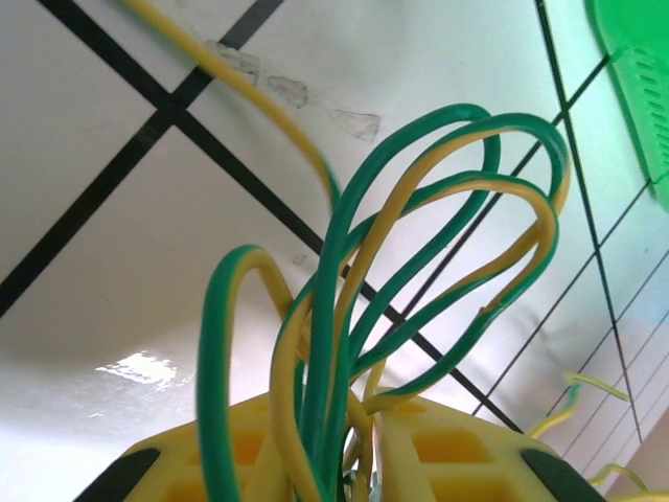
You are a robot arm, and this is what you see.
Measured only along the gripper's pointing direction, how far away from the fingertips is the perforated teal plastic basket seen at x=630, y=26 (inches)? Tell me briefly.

About 3.1 inches.

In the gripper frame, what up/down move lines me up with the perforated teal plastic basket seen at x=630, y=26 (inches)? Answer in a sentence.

You'd move 3.1 inches up.

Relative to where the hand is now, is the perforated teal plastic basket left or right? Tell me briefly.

Right.

